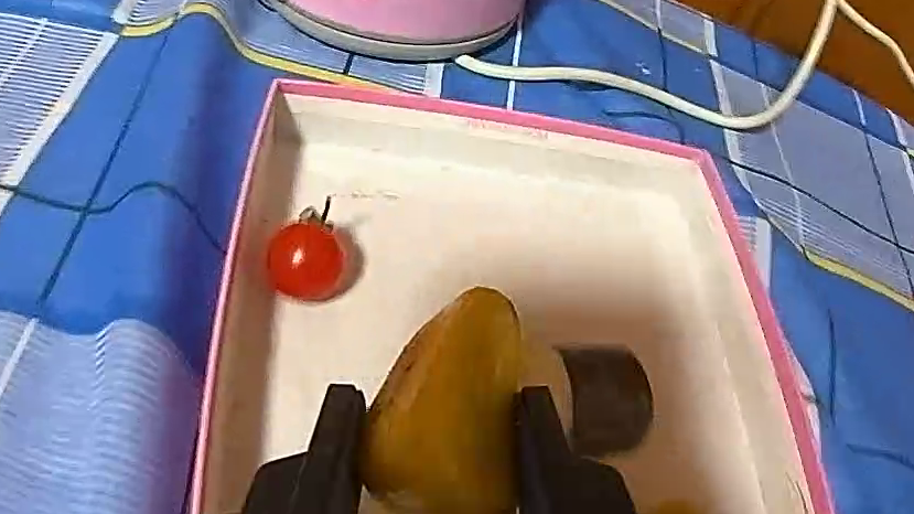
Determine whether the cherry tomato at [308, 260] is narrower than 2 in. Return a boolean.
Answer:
true
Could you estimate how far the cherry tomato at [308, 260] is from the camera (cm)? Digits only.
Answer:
20.6
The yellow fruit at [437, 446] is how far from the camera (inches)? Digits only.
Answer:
3.8
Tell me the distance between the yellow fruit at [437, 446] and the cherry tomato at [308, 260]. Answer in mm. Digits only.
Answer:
118
